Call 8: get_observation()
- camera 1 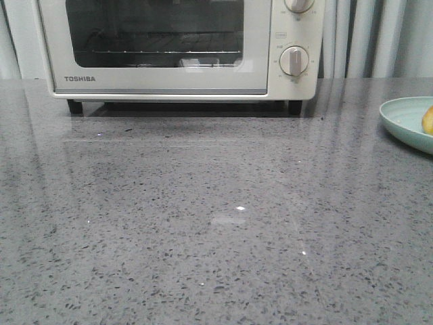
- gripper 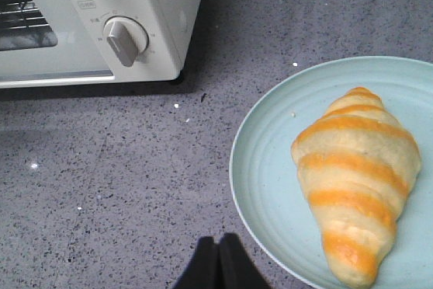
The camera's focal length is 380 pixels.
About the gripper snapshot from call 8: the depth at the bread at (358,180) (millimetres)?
236 millimeters

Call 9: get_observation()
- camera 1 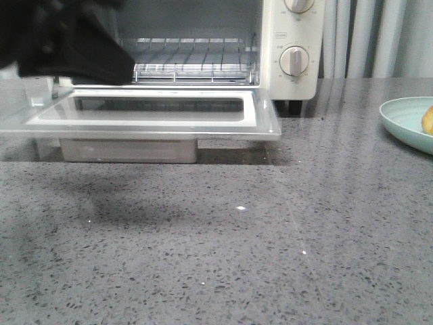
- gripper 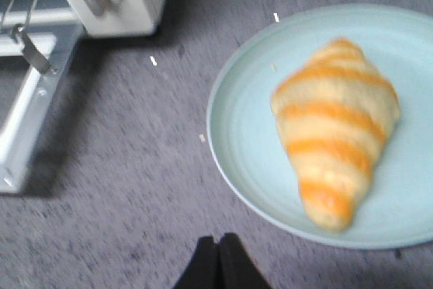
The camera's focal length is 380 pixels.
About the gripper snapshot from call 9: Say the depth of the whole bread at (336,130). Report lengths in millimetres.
233 millimeters

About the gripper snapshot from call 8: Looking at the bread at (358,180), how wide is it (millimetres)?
77 millimeters

